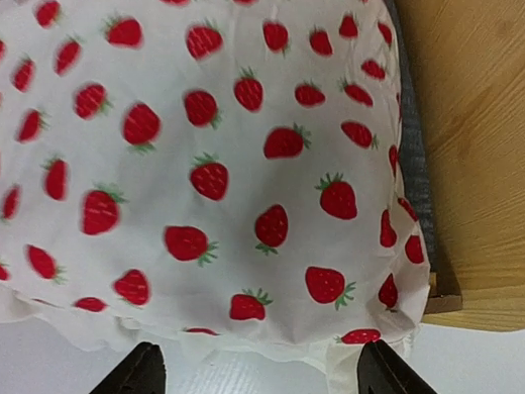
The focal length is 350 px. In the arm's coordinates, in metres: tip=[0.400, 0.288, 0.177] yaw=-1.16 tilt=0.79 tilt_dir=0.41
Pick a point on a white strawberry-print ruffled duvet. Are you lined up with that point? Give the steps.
White strawberry-print ruffled duvet: at (176, 127)
Spot straight below the gripper: (262, 343)
Gap right in the picture: about -0.034 m
Gap up in the picture: about 0.087 m
Picture right, in the arm's axes = (cos(yaw), sin(yaw)) = (cos(-1.16), sin(-1.16)) = (0.399, -0.917)
Picture up, in the arm's axes = (-sin(yaw), cos(yaw)) = (0.917, 0.399)
Move = gap right * picture right + gap up * picture up = -0.034 * (0.399, -0.917) + 0.087 * (0.917, 0.399) = (0.066, 0.066) m
New position = tip + move = (0.400, 0.288) + (0.066, 0.066) = (0.466, 0.354) m
Length of the move = sqrt(0.066^2 + 0.066^2) = 0.093 m
Lined up (within 0.02 m)? 0.093 >= 0.02, so no
